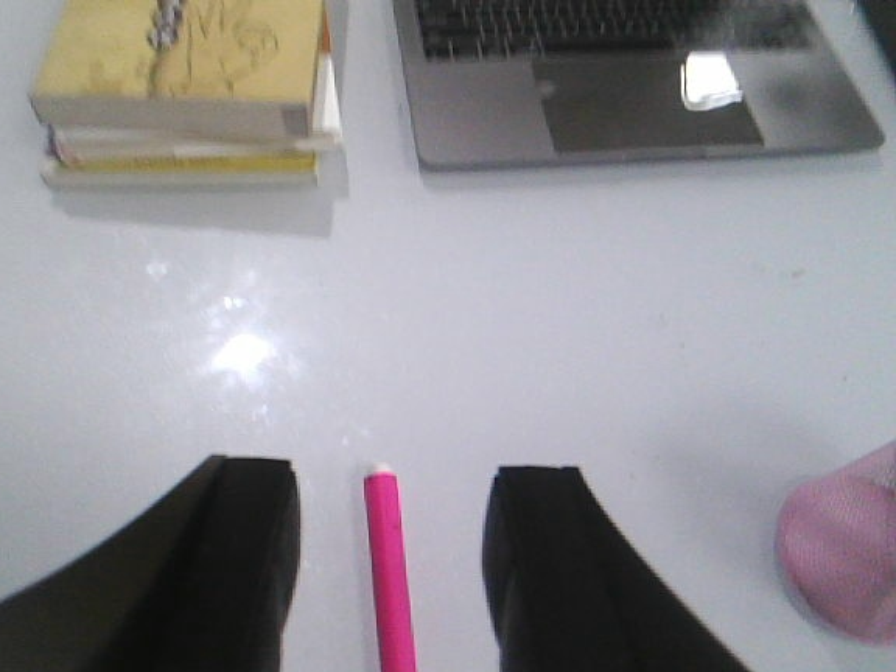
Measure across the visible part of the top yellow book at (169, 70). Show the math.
Physical size ≈ 14.4 cm
Edges: (41, 70), (316, 70)
Apparent size = 316 - 41 = 275 px
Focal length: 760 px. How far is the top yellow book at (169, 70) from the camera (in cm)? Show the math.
Depth = focal length * physical size / apparent size = 760 * 14.4 / 275 = 39.8 cm
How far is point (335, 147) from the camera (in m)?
0.45
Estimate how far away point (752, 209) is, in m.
0.47
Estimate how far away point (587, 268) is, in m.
0.44
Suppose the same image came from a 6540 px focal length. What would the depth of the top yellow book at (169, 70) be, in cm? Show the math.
Depth = focal length * physical size / apparent size = 6540 * 14.4 / 275 = 342.5 cm
